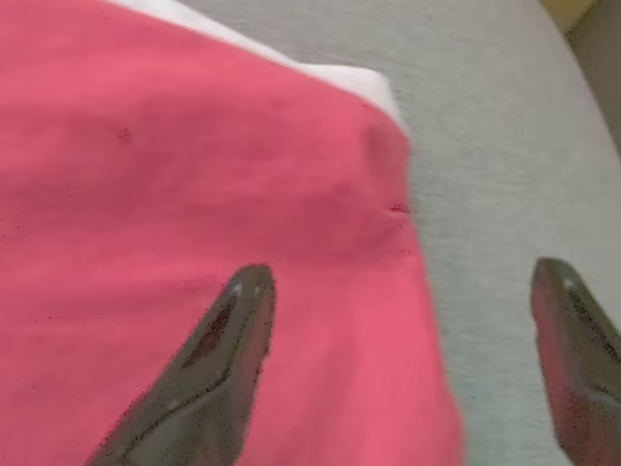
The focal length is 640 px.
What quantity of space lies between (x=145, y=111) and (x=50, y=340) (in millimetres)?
65

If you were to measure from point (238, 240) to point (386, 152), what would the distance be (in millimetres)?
53

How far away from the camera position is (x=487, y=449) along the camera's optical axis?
0.172 meters

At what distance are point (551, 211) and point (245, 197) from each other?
0.379ft

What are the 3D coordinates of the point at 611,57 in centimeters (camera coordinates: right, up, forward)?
(25.7, 15.1, 52.3)

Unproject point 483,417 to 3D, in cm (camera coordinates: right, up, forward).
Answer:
(4.9, -5.2, 17.6)

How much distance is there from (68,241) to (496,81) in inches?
6.93

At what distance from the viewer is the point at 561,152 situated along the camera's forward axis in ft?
0.824

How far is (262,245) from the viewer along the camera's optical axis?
0.610ft

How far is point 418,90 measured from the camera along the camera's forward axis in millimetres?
238

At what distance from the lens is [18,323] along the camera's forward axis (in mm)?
159

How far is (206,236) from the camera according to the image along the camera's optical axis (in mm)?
184

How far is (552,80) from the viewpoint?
279 millimetres

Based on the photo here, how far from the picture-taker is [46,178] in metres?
0.171

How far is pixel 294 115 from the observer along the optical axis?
0.626ft

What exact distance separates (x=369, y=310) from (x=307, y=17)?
0.118 m

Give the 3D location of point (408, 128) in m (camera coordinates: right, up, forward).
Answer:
(0.035, 0.037, 0.224)

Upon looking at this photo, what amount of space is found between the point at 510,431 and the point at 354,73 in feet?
0.413
